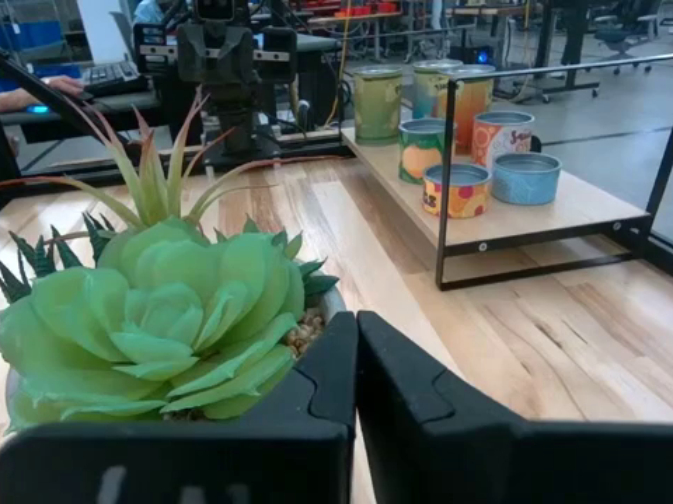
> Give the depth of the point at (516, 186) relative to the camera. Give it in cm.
Approximately 45.6 centimetres.
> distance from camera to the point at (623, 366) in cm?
Maybe 31.7 centimetres.
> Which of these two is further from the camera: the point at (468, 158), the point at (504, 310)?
That's the point at (468, 158).
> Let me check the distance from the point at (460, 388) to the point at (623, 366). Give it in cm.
Straight line: 30.7 centimetres.
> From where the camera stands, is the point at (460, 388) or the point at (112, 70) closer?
The point at (460, 388).
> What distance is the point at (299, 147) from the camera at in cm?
76.1 centimetres, roughly.
